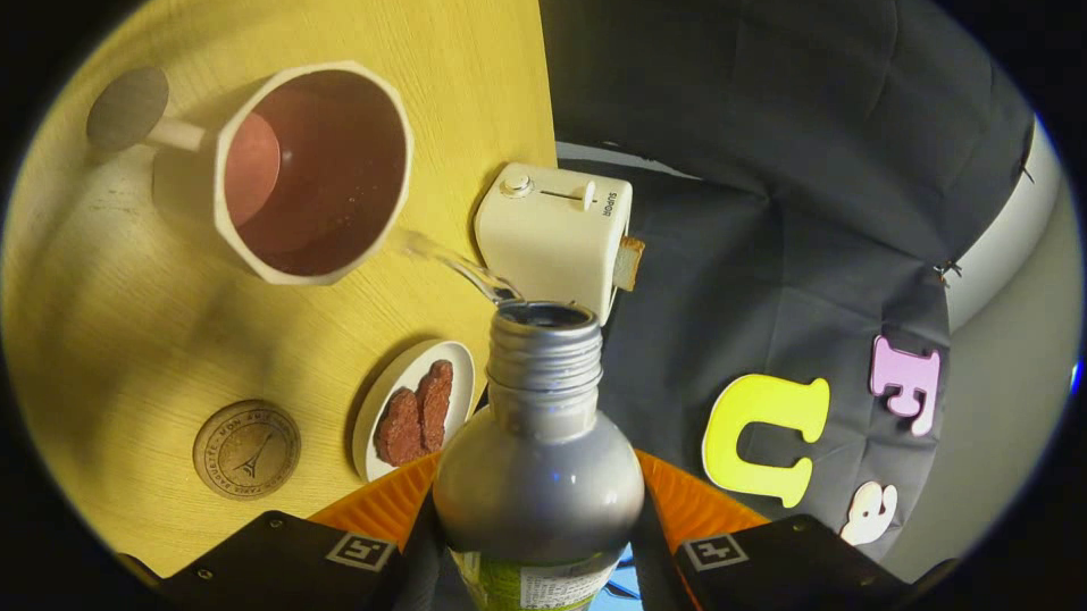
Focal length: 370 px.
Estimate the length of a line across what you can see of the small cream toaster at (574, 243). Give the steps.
Physical size: about 19.6 cm
Opposite edges: (472, 223), (634, 255)
Apparent size = sqrt((634 - 472)^2 + (255 - 223)^2) = 165 px
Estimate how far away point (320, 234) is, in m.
0.132
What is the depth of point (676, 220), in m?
0.828
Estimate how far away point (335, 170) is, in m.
0.142
